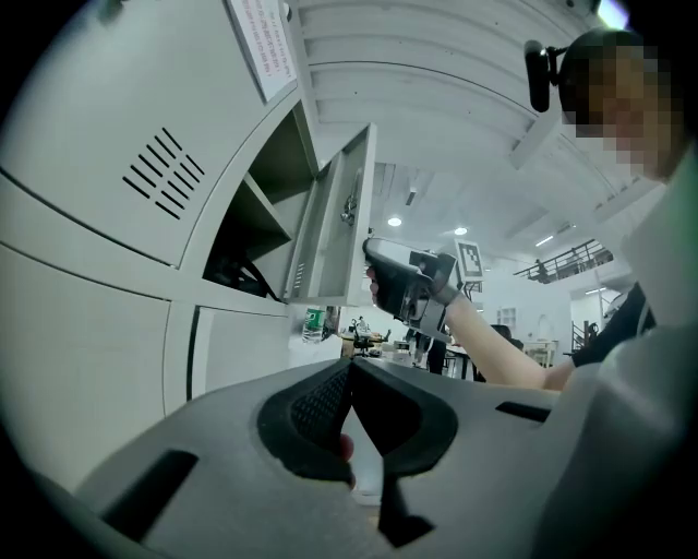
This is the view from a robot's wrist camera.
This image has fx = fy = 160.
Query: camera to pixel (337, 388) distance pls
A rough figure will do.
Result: About 0.09 metres.
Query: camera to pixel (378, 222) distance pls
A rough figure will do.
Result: About 5.66 metres.
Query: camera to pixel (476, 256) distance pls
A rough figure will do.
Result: About 0.22 metres.
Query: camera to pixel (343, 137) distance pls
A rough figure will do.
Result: About 1.02 metres.
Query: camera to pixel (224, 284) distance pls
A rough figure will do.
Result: About 0.27 metres.
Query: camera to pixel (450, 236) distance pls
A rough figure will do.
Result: About 5.41 metres.
